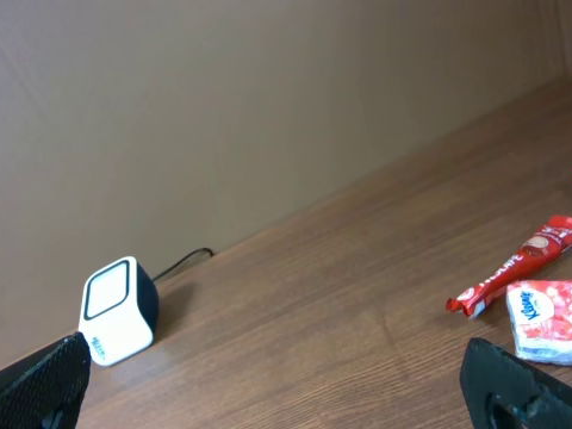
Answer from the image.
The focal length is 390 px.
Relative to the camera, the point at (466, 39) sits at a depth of 23.0 inches.
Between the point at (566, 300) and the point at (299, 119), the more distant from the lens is the point at (299, 119).
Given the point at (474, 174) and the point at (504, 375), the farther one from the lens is the point at (474, 174).
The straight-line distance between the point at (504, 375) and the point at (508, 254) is 12.6 inches.
